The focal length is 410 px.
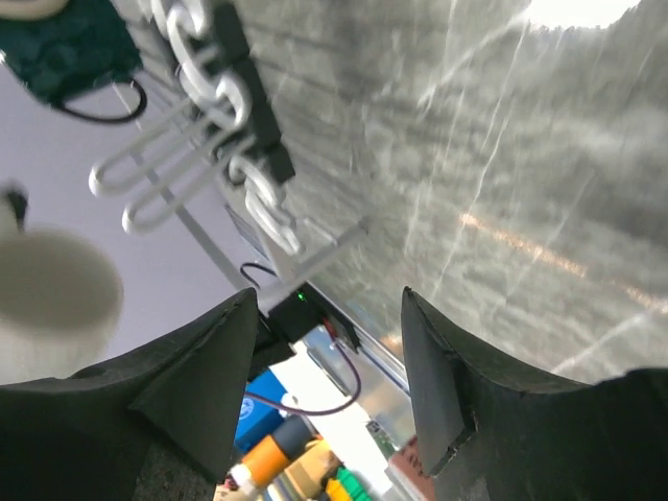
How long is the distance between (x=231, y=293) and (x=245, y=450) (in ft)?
7.459

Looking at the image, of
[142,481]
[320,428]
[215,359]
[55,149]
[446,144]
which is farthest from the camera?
[320,428]

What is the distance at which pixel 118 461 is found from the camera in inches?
2.46

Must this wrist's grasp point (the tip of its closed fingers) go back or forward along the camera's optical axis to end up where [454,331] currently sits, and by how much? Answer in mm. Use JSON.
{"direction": "back", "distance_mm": 48}

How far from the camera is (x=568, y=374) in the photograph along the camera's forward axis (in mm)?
198

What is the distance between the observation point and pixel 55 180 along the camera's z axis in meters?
0.602

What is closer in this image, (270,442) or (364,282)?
(364,282)

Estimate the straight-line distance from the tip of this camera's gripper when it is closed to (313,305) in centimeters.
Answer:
43.3

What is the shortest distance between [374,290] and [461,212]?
187mm

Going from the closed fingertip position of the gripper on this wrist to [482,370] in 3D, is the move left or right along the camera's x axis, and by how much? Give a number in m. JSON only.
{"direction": "right", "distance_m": 0.032}

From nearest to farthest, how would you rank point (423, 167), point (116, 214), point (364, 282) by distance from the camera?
point (423, 167)
point (364, 282)
point (116, 214)

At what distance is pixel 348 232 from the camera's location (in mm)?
299

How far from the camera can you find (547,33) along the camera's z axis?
0.358ft

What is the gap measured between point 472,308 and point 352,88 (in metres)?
0.138

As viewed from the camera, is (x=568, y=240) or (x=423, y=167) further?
(x=423, y=167)

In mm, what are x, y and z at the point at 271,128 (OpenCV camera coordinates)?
(-31, -53, 182)

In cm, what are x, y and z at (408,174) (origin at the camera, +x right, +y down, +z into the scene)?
(3.4, -3.7, 20.6)

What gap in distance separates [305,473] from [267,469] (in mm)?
296

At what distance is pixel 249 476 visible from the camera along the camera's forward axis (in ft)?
8.286

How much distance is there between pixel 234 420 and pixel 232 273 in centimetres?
18.0

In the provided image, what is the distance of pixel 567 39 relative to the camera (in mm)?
106

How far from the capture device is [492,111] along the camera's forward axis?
140 mm

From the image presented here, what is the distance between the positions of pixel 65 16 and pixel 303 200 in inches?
8.62

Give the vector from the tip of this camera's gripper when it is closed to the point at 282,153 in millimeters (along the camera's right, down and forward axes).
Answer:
(-22, -63, 42)

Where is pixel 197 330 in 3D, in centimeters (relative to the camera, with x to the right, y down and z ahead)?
(-3.6, 2.0, 10.2)

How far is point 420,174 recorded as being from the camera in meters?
0.198

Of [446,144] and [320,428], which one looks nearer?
[446,144]
